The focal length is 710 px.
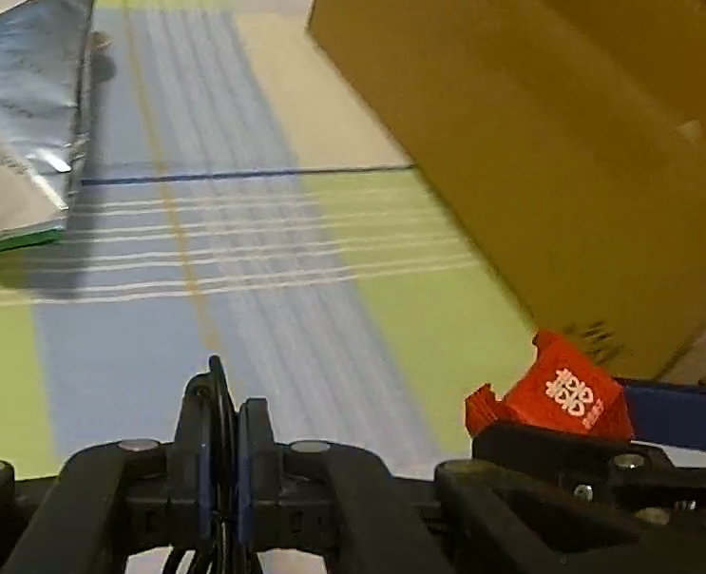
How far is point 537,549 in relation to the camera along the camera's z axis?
0.249 ft

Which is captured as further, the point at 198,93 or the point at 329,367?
the point at 198,93

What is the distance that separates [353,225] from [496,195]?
0.07m

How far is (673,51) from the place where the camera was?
0.46m

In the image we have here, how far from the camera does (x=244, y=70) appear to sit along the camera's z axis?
0.42 meters

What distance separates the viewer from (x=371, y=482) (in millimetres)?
97

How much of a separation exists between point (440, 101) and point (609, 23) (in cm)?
22.1

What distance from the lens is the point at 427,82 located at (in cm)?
38.0

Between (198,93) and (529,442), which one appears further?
(198,93)

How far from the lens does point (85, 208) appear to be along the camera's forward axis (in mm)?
308

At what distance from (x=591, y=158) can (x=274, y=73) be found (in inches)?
8.77

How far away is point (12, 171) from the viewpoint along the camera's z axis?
0.26 meters

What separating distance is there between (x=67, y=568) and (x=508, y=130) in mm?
306

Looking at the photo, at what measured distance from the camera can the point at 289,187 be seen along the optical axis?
36.3 centimetres

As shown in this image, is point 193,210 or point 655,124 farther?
point 193,210

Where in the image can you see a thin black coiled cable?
[215,570]

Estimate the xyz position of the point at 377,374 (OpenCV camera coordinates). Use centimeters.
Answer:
(1.1, 3.7, 29.8)

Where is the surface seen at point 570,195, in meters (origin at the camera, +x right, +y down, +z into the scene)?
(0.099, -0.040, 0.310)
